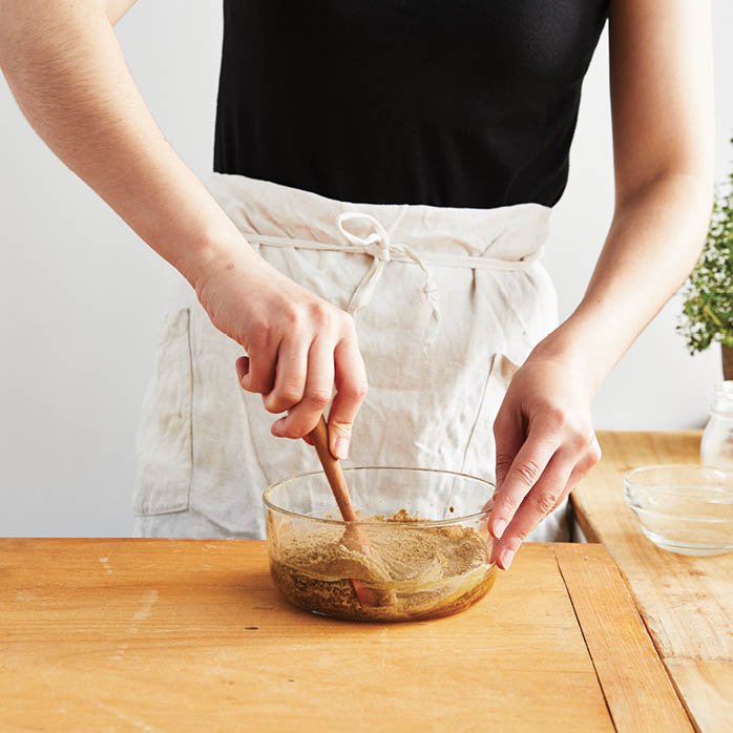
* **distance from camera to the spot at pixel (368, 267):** 51.5 inches
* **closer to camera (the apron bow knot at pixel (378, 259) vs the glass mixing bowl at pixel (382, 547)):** the glass mixing bowl
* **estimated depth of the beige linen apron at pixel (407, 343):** 51.3 inches
